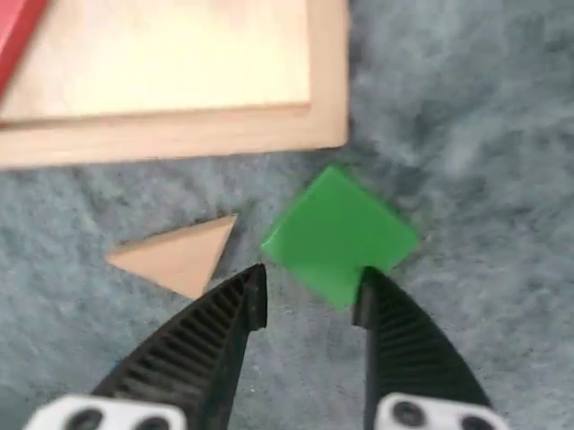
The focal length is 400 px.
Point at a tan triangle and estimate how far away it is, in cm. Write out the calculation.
Position in the image: (177, 255)
Edge pixels: (170, 232), (187, 296)
Span in the image = sqrt((187 - 170)**2 + (296 - 232)**2) = 66 px
True span ~ 2.3 cm
Distance = focal length * true span / span in the image = 400 * 2.3 / 66 = 13.9 cm
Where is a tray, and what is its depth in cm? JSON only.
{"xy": [329, 81], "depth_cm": 10.5}
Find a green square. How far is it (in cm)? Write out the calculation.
Position in the image: (340, 235)
Edge pixels: (293, 201), (368, 266)
Span in the image = sqrt((368 - 293)**2 + (266 - 201)**2) = 99 px
True span ~ 3.1 cm
Distance = focal length * true span / span in the image = 400 * 3.1 / 99 = 12.5 cm
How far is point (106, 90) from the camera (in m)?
0.114
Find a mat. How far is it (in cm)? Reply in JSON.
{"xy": [502, 134], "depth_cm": 11.7}
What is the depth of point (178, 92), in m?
0.114
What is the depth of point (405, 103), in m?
0.115
